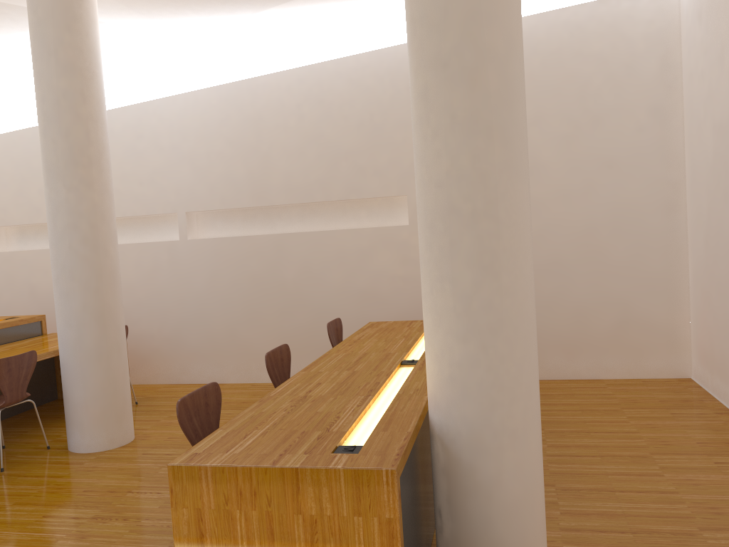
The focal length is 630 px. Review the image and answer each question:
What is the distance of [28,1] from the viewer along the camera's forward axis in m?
4.06

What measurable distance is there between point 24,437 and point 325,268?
2696mm

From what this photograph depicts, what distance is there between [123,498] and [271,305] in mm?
2672

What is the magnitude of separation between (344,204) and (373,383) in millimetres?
3076

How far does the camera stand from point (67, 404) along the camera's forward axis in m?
4.19

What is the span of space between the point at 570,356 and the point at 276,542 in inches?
152

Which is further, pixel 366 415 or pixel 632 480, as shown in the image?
pixel 632 480

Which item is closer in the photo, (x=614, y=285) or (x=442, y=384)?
(x=442, y=384)

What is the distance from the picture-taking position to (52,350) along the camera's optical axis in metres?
4.73

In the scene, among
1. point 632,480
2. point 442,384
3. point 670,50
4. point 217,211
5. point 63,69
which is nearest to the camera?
point 442,384

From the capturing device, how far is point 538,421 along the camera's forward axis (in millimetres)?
2353

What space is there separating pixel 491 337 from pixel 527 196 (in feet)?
1.74

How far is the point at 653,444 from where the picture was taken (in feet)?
12.0

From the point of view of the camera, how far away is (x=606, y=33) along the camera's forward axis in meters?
5.05

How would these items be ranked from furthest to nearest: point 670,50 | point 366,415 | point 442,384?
point 670,50 → point 366,415 → point 442,384

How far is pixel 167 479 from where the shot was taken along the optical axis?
359cm

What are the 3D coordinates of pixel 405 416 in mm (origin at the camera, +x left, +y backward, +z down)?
(-158, -2430, 549)

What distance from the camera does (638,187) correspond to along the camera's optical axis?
5.08 metres

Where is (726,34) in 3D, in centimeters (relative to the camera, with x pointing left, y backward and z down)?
(-228, -397, -150)

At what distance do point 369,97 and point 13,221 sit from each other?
3.82 metres

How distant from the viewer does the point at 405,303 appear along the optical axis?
556 centimetres

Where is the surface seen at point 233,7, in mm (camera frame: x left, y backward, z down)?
(1062, -5131, -2161)

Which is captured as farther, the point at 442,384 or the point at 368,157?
the point at 368,157
